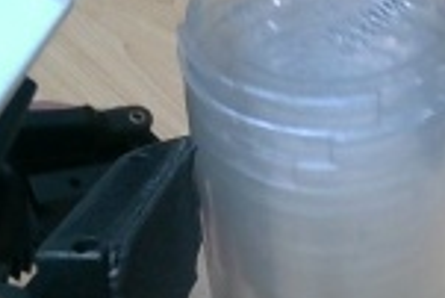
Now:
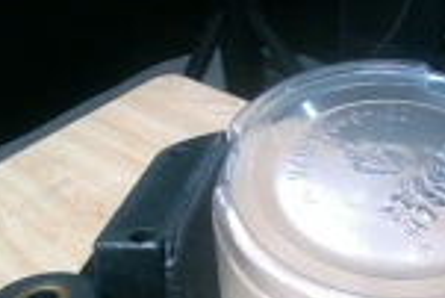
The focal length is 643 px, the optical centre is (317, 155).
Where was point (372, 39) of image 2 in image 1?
out of view
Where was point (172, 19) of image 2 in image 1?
out of view
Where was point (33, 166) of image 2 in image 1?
out of view
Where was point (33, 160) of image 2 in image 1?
out of view
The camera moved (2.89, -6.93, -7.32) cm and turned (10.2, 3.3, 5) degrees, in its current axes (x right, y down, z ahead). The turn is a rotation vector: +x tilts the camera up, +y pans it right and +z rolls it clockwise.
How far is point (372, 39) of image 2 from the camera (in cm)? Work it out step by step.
Same point in image 1: out of view, so can't triangulate
Estimated depth: about 170.8 cm
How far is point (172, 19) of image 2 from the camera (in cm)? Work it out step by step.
Same point in image 1: out of view, so can't triangulate
Estimated depth: about 144.4 cm
